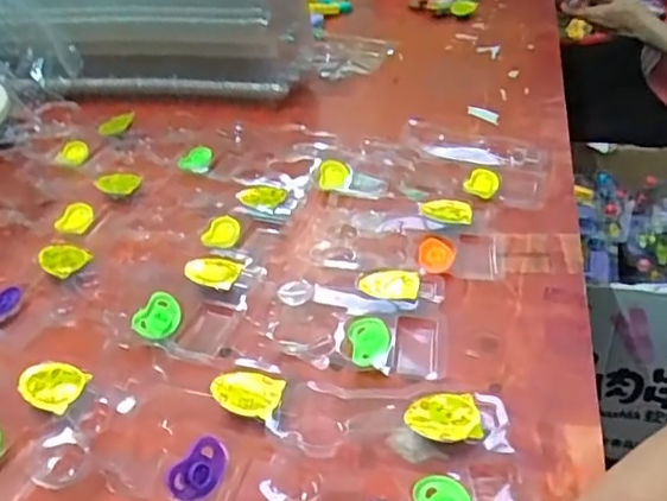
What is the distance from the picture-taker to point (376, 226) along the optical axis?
707 millimetres

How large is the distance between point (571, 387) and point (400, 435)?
14.2 cm

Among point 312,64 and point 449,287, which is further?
point 312,64

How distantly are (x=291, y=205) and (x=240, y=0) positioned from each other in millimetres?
314

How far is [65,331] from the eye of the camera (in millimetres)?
577

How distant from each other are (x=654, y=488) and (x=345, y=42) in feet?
2.949

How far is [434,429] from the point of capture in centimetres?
46.5

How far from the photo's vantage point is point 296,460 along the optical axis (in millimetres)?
467

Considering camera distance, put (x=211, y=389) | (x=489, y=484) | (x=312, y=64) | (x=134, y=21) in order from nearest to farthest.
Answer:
(x=489, y=484), (x=211, y=389), (x=134, y=21), (x=312, y=64)

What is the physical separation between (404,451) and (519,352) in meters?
0.139

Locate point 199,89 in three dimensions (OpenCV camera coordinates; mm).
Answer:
(-191, -230, 958)

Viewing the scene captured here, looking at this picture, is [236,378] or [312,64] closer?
[236,378]

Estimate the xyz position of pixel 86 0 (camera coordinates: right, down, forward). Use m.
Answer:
(-0.331, -0.334, 0.898)

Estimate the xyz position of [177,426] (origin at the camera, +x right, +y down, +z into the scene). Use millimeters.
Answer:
(-116, 131, 500)

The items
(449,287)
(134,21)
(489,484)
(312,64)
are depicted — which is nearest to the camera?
(489,484)

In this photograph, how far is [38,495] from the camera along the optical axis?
0.446 metres

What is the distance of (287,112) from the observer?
91.9 centimetres

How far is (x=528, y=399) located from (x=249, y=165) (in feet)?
1.377

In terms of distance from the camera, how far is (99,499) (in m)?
0.447

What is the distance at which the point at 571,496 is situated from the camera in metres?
0.441

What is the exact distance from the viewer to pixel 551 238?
0.671 m

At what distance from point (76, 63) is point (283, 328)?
560 mm

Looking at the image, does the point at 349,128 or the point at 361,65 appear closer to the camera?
the point at 349,128
